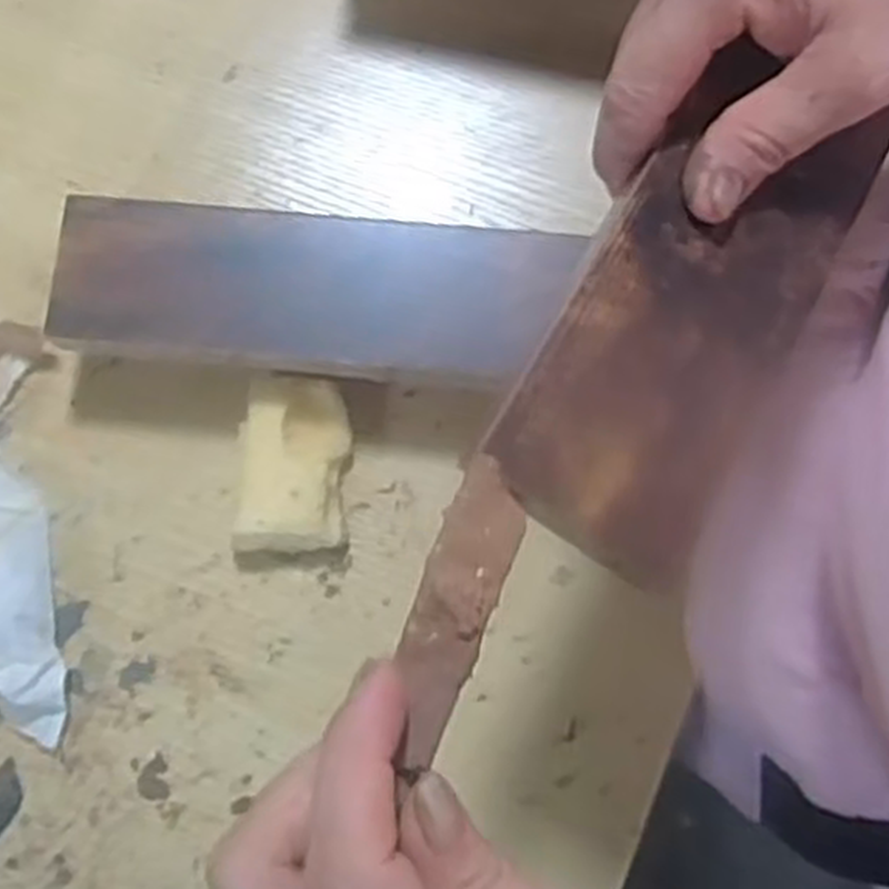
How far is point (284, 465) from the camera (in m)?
0.463
